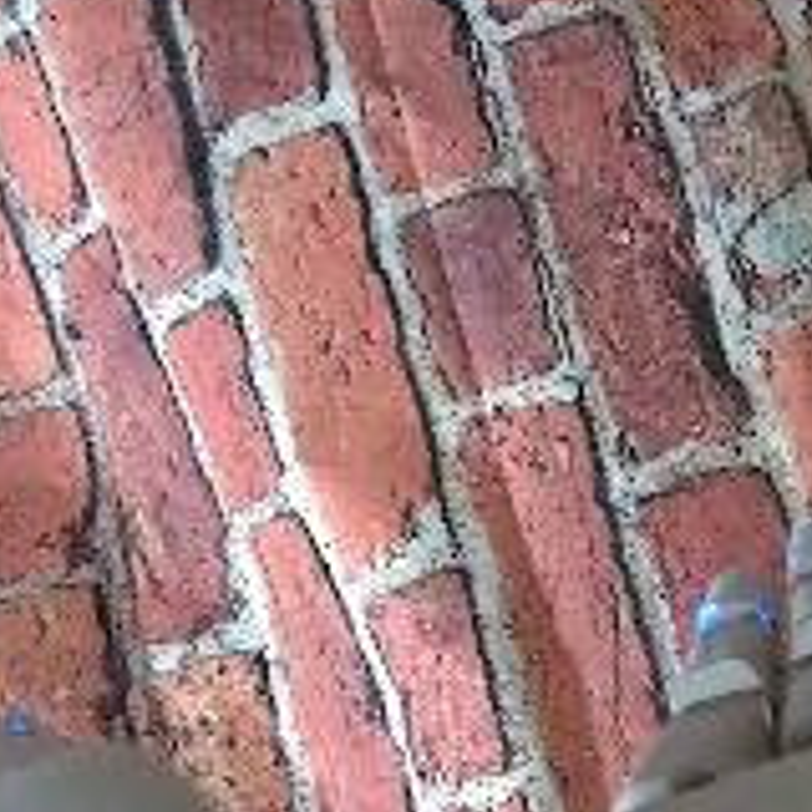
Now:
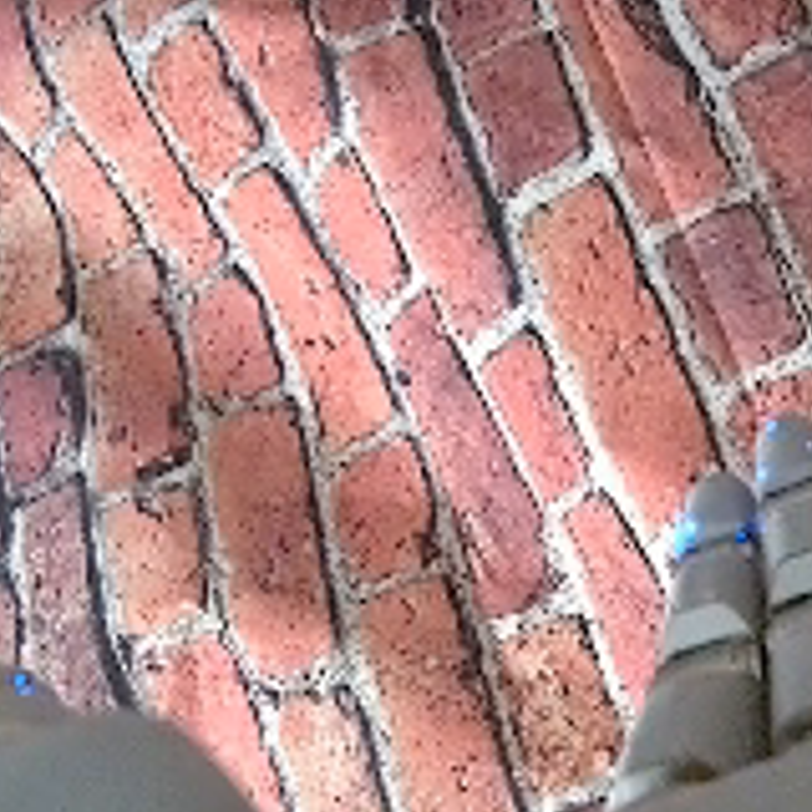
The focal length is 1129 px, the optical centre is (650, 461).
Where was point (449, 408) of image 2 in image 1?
[125, 378]
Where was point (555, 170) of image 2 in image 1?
[280, 107]
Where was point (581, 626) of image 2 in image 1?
[259, 667]
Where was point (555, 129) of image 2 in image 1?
[286, 57]
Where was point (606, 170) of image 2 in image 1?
[344, 119]
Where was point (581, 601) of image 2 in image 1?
[262, 636]
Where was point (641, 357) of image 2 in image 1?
[360, 356]
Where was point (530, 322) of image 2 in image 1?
[227, 291]
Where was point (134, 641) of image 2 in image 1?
out of view
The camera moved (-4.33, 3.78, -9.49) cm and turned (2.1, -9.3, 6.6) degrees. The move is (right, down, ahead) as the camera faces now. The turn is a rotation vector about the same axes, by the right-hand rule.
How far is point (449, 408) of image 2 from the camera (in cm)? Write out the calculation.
Match in image 1: (125, 378)
Lens distortion: small
Without the rotation = (125, 378) rotated by (-2.1, 9.3, -6.6) degrees = (331, 470)
Shift in x = 331 - 449 = -118 px
Pixels from centre = 331 - 650 = -319 px
Depth = (focal length × move right - pixels from centre × move ahead) / shift = (1129 × (-4.33) - (-319) × (-9.49)) / (-118) = (-4888.57 - 3027.31) / (-118) = -7915.88 / (-118) = 67.1 cm
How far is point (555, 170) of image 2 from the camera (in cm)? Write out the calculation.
Match in image 1: (280, 107)
Lens distortion: small, but non-square pixels can throw off triangulation
Estimated depth ≈ 63.3 cm
